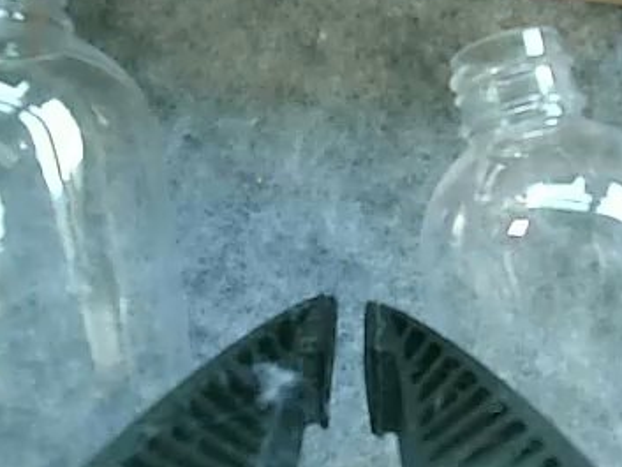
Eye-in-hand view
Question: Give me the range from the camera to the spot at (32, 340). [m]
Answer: about 0.141 meters

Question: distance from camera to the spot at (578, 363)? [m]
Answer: about 0.136 meters

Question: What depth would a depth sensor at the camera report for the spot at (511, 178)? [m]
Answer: about 0.139 meters

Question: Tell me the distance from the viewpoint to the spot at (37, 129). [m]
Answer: about 0.143 meters

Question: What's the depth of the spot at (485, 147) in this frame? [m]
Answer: about 0.140 meters

